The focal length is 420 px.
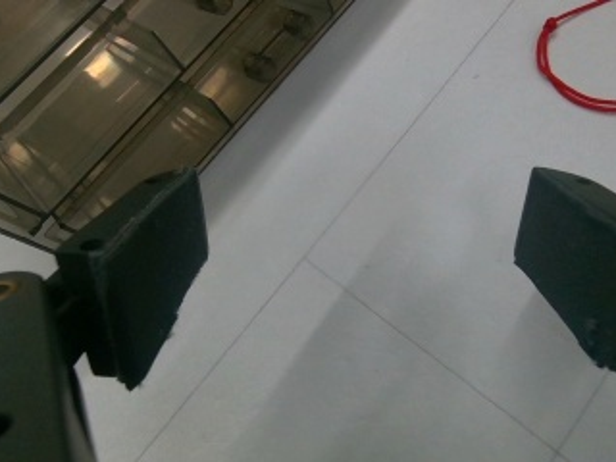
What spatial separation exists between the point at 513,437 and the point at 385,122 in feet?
0.371

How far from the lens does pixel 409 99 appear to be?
0.527ft

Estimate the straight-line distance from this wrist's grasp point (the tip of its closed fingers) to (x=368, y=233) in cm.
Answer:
3.8

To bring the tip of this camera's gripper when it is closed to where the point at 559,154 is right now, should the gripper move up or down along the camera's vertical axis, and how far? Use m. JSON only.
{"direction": "up", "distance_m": 0.020}

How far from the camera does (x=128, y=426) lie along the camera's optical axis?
0.486 ft

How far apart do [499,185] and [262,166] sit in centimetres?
9.2

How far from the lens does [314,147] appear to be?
0.168 m

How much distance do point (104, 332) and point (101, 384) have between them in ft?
0.350

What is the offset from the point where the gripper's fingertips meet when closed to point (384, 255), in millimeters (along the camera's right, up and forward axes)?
(14, -13, 31)

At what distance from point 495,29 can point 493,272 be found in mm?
99

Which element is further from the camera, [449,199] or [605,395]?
[449,199]

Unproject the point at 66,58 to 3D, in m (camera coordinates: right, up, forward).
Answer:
(-0.072, 0.052, 0.129)

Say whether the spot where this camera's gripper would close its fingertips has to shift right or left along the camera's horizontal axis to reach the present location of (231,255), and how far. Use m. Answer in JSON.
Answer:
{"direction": "left", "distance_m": 0.040}

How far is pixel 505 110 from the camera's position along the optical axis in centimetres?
14.3

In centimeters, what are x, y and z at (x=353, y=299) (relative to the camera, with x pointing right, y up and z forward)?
(1.5, -2.2, 13.6)

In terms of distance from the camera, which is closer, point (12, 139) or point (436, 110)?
point (12, 139)

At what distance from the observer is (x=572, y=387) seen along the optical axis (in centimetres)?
10.4

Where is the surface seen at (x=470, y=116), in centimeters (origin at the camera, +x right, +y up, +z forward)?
(5.9, 4.1, 14.7)

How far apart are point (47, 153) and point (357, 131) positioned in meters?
0.107

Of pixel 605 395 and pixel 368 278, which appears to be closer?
pixel 605 395

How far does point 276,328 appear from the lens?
0.142 m

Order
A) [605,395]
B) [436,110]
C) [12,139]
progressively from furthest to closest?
[436,110] > [12,139] > [605,395]

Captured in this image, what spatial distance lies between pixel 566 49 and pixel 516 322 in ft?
0.334

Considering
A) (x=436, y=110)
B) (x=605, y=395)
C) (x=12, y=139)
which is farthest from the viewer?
(x=436, y=110)

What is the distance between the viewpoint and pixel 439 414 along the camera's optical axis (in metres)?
0.113

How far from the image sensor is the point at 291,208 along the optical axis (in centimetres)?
16.0

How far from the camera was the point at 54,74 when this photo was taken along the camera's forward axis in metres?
0.129
